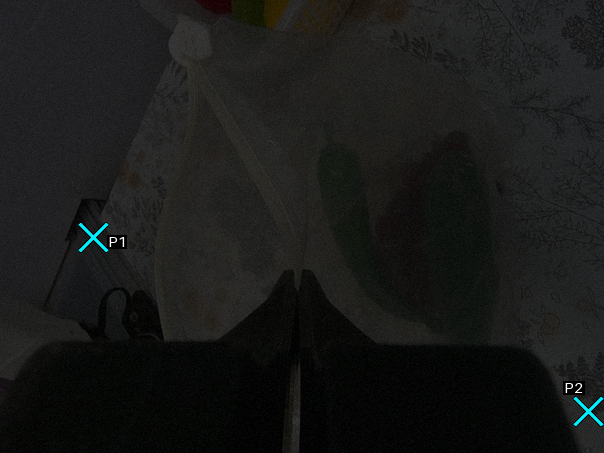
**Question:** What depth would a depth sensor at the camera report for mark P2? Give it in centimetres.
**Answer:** roughly 26.7 cm

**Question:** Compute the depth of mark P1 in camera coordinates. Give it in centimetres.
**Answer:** roughly 63.8 cm

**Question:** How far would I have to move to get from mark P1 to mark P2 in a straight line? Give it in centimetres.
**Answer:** roughly 69.0 cm

